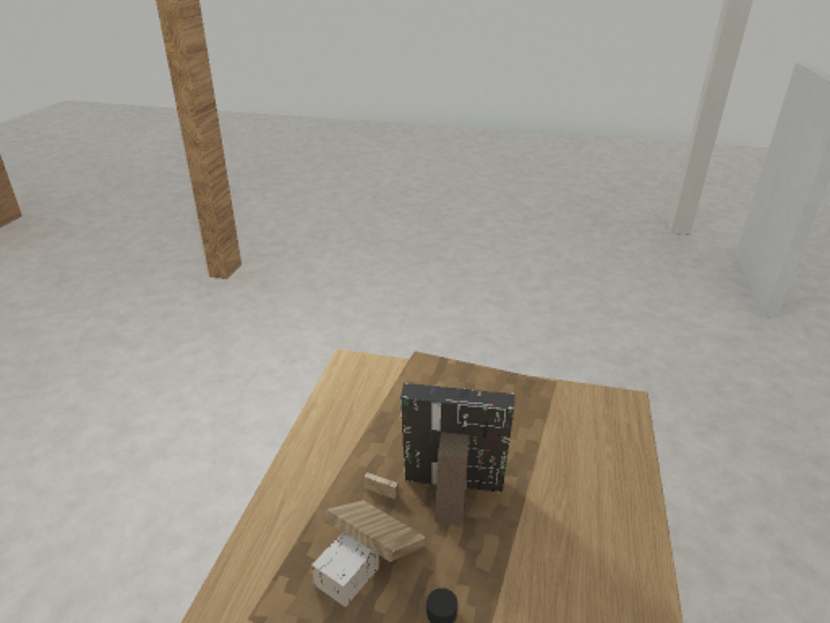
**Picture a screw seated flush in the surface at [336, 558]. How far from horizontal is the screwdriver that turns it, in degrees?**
approx. 90 deg

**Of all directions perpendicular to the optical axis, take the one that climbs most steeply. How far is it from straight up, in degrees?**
approx. 32 deg

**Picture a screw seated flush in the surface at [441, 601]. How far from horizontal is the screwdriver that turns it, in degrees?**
approx. 90 deg

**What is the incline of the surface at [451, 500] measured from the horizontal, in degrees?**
approx. 90 deg

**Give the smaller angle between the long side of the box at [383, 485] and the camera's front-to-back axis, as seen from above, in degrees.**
approx. 66 deg

